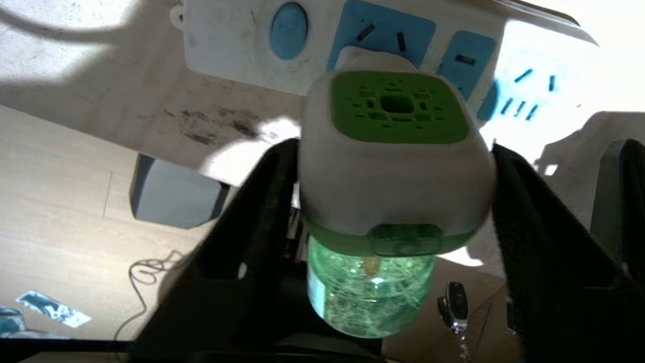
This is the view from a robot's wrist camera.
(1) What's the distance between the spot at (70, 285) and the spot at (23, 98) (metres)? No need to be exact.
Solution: 1.65 metres.
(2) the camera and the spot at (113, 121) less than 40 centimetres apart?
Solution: Yep.
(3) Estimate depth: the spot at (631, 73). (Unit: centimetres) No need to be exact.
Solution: 20 centimetres.
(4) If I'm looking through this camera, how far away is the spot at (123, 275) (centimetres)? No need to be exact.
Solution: 158 centimetres.
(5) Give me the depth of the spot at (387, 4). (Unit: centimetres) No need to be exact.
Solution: 16 centimetres.
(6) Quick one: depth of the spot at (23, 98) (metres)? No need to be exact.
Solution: 0.22 metres.
